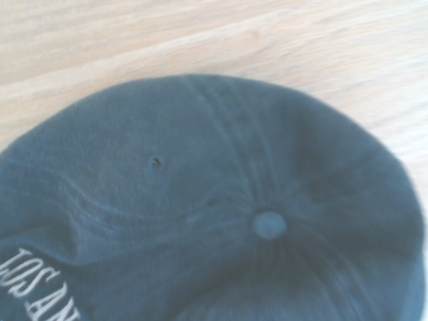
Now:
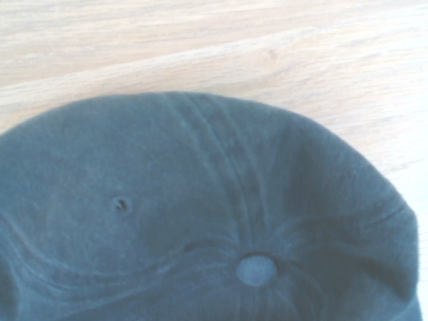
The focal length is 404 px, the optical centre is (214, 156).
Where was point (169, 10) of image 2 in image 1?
[166, 4]
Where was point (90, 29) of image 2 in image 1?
[102, 25]
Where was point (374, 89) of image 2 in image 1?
[345, 59]
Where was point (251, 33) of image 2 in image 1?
[236, 18]
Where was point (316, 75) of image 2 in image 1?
[294, 50]
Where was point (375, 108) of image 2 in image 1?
[347, 74]
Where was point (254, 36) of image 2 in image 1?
[239, 20]
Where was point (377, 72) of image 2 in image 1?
[347, 43]
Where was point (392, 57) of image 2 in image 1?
[360, 29]
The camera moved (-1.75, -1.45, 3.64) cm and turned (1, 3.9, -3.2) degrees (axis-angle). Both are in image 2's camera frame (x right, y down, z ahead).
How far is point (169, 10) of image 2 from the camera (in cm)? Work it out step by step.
Same point in image 1: (166, 4)
Lens distortion: small
Without the rotation = (166, 4) rotated by (-1, -3.9, 3.2) degrees = (147, 7)
Shift in x = 147 - 169 = -22 px
Pixels from centre = 147 - 214 = -67 px
Depth = (focal length * move right - pixels from centre * move ahead) / shift = (404 * (-1.75) - (-67) * 3.64) / (-22) = (-707 - (-243.88)) / (-22) = -463.12 / (-22) = 21.1 cm
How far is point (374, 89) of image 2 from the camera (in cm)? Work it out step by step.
Same point in image 1: (345, 59)
Lens distortion: small
Without the rotation = (345, 59) rotated by (-1, -3.9, 3.2) degrees = (320, 75)
Shift in x = 320 - 374 = -54 px
Pixels from centre = 320 - 214 = 106 px
Depth = (focal length * move right - pixels from centre * move ahead) / shift = (404 * (-1.75) - 106 * 3.64) / (-54) = (-707 - 385.84) / (-54) = -1092.84 / (-54) = 20.2 cm
